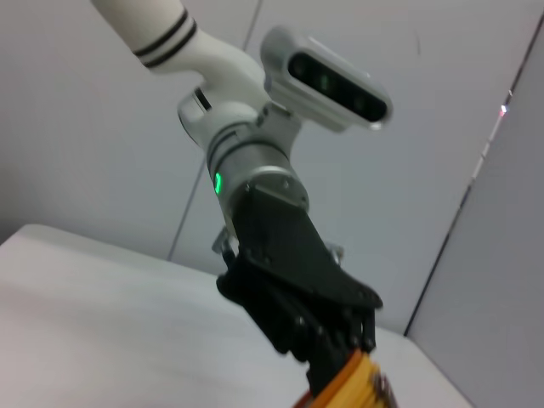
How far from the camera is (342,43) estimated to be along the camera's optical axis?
2.461 feet

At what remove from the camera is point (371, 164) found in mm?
803

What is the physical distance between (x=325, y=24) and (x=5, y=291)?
53.3 cm

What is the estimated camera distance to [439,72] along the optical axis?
0.789m

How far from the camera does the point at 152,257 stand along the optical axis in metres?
0.785

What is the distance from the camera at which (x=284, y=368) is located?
620mm

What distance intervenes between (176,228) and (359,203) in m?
0.288

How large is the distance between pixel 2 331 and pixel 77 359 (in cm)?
7.4

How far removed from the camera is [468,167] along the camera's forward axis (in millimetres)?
834

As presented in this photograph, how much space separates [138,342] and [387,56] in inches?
20.75

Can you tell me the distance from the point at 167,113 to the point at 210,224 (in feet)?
0.583

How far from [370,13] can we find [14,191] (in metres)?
0.562

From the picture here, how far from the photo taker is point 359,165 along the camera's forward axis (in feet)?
2.625

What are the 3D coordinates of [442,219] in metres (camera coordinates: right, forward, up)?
(0.270, 0.847, -0.024)

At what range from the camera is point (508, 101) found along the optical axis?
0.823 metres

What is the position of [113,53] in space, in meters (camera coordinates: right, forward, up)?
(-0.221, 0.698, 0.204)

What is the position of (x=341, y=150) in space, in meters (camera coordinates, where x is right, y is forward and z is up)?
(0.097, 0.789, 0.084)

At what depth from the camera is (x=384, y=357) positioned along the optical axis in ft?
2.492
